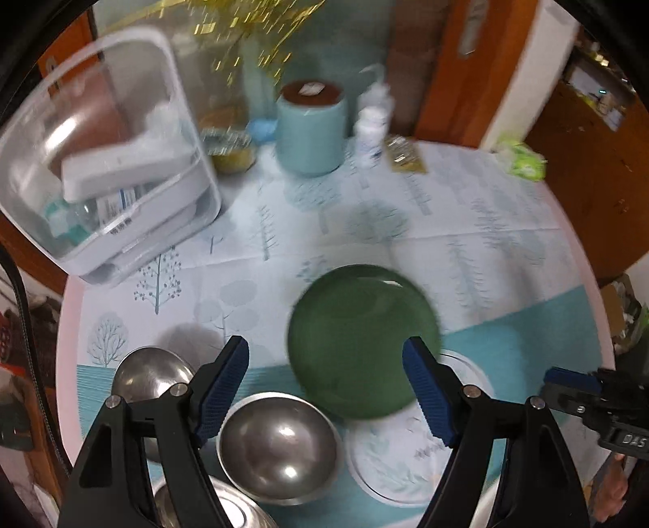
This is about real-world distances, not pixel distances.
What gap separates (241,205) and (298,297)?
179 mm

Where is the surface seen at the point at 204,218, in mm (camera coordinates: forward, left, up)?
(317, 166, 80)

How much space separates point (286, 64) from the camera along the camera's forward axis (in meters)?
0.309

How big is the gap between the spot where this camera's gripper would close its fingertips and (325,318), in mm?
153

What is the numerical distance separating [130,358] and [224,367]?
0.662ft

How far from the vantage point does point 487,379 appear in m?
0.259

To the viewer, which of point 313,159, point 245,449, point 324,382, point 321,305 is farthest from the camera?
point 313,159

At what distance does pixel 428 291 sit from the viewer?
0.313m

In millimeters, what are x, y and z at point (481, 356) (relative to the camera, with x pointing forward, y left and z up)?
(273, -212, -108)

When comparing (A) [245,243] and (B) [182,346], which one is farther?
(A) [245,243]

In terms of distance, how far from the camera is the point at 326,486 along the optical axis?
0.547 ft

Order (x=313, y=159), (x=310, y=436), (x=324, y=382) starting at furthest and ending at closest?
(x=313, y=159)
(x=324, y=382)
(x=310, y=436)

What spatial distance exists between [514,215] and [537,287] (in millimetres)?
162

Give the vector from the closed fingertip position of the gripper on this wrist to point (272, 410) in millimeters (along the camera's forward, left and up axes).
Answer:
(72, 46, -89)

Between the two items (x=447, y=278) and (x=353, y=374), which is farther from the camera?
(x=447, y=278)

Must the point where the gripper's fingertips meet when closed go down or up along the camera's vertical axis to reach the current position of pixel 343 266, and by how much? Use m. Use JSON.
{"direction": "up", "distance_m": 0.046}

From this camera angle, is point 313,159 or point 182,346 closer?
point 182,346

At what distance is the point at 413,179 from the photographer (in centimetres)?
41.0

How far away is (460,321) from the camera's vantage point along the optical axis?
29.5 cm

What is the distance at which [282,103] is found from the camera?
29.5 centimetres

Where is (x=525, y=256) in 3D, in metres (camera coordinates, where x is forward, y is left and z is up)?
(0.347, -0.374, 0.035)

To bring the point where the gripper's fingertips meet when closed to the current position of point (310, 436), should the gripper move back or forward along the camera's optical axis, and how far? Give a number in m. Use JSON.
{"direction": "forward", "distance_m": 0.079}

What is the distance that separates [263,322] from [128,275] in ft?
0.762

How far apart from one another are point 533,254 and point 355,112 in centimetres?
42.3

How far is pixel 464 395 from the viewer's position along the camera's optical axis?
2.69 inches

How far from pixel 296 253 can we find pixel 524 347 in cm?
37.2

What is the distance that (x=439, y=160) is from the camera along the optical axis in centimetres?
44.5
